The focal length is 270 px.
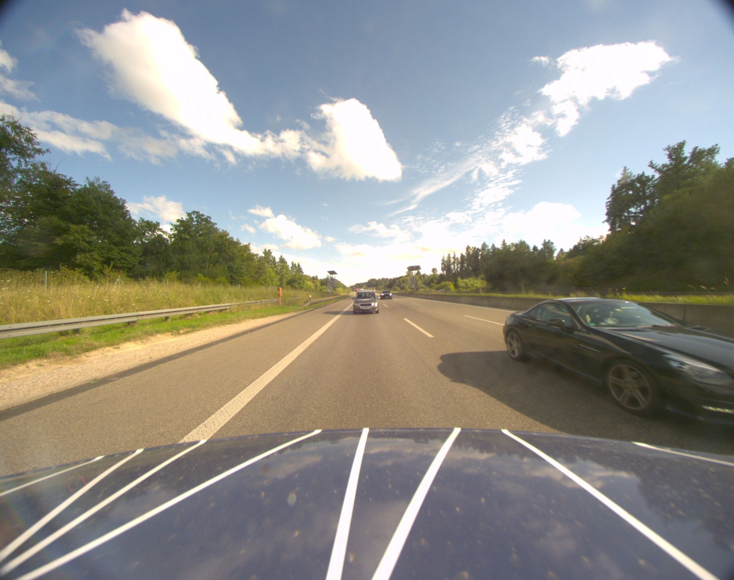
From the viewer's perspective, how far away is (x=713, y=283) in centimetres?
2538

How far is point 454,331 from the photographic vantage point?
34.4 ft

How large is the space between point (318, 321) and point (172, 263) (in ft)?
164

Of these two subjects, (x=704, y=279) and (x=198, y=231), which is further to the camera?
(x=198, y=231)

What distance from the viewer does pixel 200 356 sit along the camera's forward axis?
7.42 metres

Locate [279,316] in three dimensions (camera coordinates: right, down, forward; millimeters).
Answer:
(-6098, 1842, 18686)

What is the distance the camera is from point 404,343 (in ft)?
27.4

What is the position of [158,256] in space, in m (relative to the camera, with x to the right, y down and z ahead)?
(-37.88, -6.02, 49.04)

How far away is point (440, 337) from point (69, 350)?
34.8 ft

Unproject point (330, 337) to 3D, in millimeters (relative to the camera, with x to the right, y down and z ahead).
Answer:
(-1381, 1772, 10061)

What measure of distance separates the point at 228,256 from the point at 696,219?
8771 cm

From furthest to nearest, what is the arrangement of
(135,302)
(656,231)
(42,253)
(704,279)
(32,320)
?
(42,253) > (656,231) > (704,279) > (135,302) > (32,320)

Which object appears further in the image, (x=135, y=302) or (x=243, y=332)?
(x=135, y=302)

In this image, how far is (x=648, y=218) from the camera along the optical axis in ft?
115

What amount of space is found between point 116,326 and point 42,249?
3705 cm

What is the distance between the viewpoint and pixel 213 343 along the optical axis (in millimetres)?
9404

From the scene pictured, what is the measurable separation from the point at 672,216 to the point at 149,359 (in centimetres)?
4368

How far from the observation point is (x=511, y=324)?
580 centimetres

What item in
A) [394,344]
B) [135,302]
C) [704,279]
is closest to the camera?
[394,344]

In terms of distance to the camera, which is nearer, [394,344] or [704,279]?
[394,344]

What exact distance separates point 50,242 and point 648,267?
73.3m

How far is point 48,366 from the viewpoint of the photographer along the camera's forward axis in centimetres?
612

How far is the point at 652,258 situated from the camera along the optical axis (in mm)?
33265
